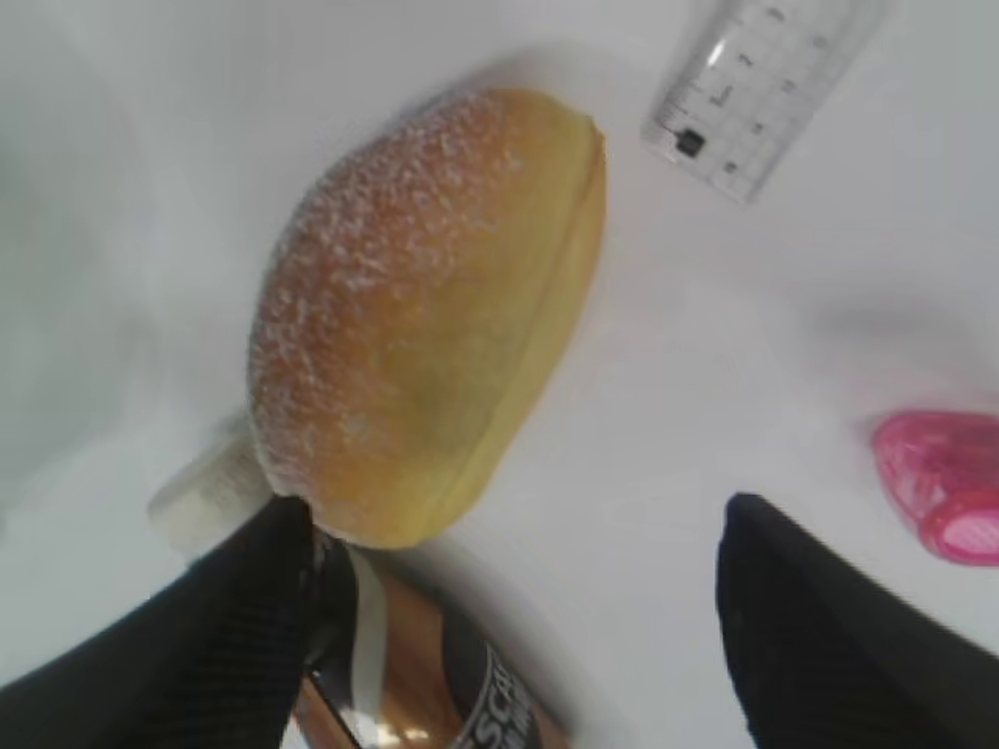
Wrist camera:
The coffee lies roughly 10.9cm from the fingertips.
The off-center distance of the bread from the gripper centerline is 1.6cm left.
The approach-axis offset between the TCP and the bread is 3.0cm.
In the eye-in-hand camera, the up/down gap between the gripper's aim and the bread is 3.0cm up.
